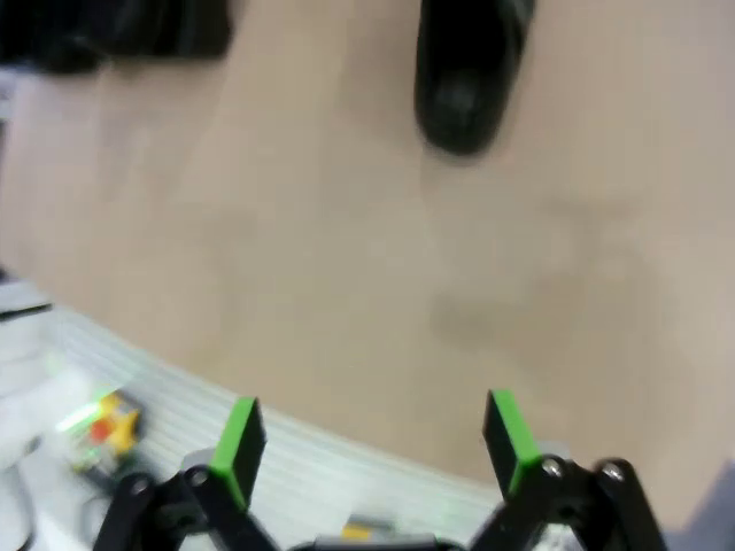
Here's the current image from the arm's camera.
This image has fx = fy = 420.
How much is the distance from the shoe near x=465, y=75 to pixel x=453, y=107? Answer: The shoe near x=465, y=75 and pixel x=453, y=107 are 1.1 inches apart.
Estimate the distance between the camera and pixel x=453, y=107. Answer: Pixel x=453, y=107 lies at roughly 10.0 inches from the camera.
Is the shoe near x=465, y=75 at a shallower depth than pixel x=102, y=302? Answer yes or no. Answer: yes
Pixel x=508, y=331 — depth? Answer: Pixel x=508, y=331 has a depth from the camera of 14.0 inches.
